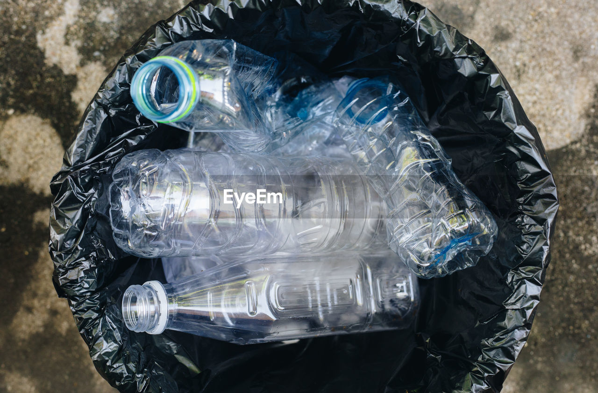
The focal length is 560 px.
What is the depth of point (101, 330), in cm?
35.8
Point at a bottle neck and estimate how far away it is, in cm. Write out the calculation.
Position in the image: (155, 91)
Opposite edges: (130, 90), (199, 89)
Span in pixels = √((199 - 130)² + (90 - 89)²) = 69 px
True span ≈ 3.9 cm
Distance from the camera = focal length · true span / span in pixels = 560 · 3.9 / 69 = 31.7 cm
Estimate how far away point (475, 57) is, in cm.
34.8
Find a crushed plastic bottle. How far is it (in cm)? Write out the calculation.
Position in the image: (280, 298)
Opposite edges: (122, 310), (416, 290)
Span in pixels = √((416 - 122)² + (310 - 290)²) = 295 px
True span ≈ 21.6 cm
Distance from the camera = focal length · true span / span in pixels = 560 · 21.6 / 295 = 41.0 cm
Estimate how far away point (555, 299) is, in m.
0.503
